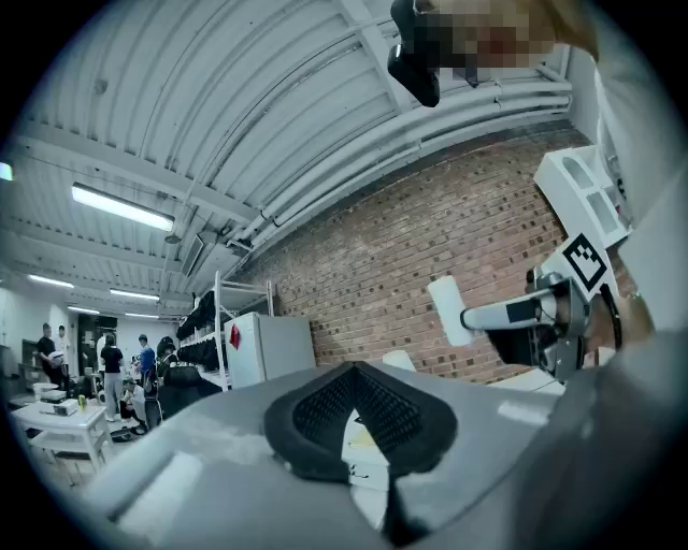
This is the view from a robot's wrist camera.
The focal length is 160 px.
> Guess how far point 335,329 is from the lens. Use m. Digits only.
1.3
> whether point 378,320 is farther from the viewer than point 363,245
No.
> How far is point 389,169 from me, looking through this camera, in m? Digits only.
1.3
